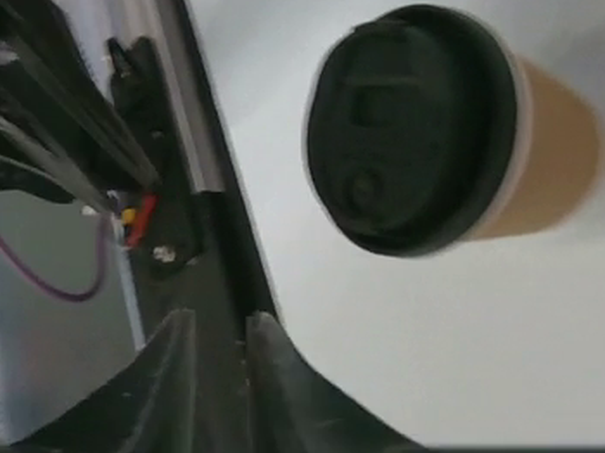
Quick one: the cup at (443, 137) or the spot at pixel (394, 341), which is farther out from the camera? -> The spot at pixel (394, 341)
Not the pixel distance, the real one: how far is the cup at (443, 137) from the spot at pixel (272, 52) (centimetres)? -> 25.2 centimetres
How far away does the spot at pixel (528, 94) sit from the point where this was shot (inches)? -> 8.9 inches
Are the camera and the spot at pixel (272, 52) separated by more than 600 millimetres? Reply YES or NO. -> NO
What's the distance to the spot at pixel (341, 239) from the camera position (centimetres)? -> 39.6 centimetres
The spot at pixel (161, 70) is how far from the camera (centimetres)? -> 53.8 centimetres
